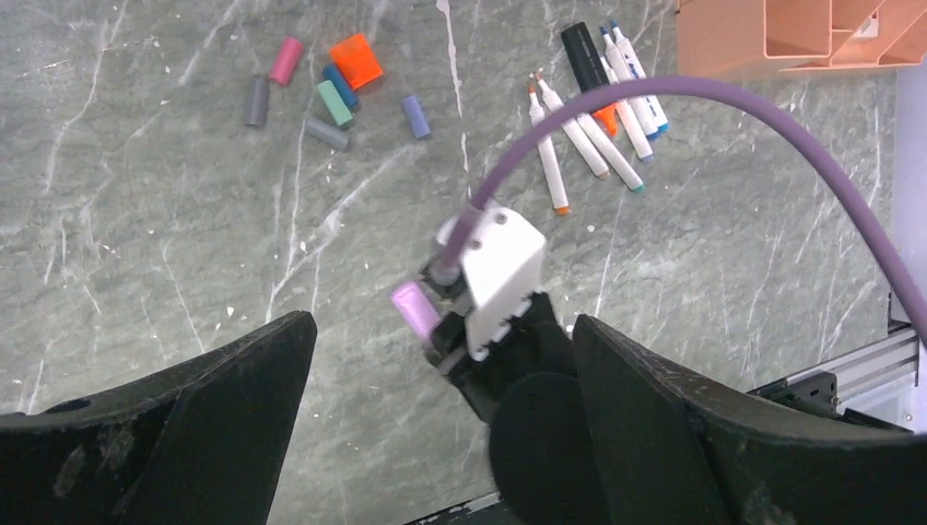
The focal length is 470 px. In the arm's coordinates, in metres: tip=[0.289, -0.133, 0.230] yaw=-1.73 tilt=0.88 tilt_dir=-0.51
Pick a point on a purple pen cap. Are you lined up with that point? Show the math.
Purple pen cap: at (410, 301)
Where the gripper would land if lowered straight down: (341, 265)
Gap right in the picture ≈ 0.049 m
Gap up in the picture ≈ -0.028 m
Picture right, in the arm's axes = (cos(yaw), sin(yaw)) = (cos(-1.73), sin(-1.73)) = (-0.159, -0.987)
Picture up, in the arm's axes = (-sin(yaw), cos(yaw)) = (0.987, -0.159)
Move = gap right × picture right + gap up × picture up = 0.049 × (-0.159, -0.987) + (-0.028) × (0.987, -0.159) = (-0.035, -0.044) m
New position = tip + move = (0.289, -0.133) + (-0.035, -0.044) = (0.254, -0.177) m
Length of the move = √((-0.035)² + (-0.044)²) = 0.056 m
Lined up (within 0.02 m)? 0.056 ≥ 0.02, so no
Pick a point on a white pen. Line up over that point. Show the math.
White pen: at (551, 155)
Where the gripper would land if lowered straight down: (341, 265)
Gap right in the picture ≈ 0.174 m
Gap up in the picture ≈ 0.090 m
Picture right, in the arm's axes = (cos(yaw), sin(yaw)) = (cos(-1.73), sin(-1.73)) = (-0.159, -0.987)
Picture up, in the arm's axes = (-sin(yaw), cos(yaw)) = (0.987, -0.159)
Move = gap right × picture right + gap up × picture up = 0.174 × (-0.159, -0.987) + 0.090 × (0.987, -0.159) = (0.061, -0.186) m
New position = tip + move = (0.289, -0.133) + (0.061, -0.186) = (0.350, -0.319) m
Length of the move = √(0.061² + (-0.186)²) = 0.196 m
Already lined up (within 0.02 m)? 0.196 ≥ 0.02, so no
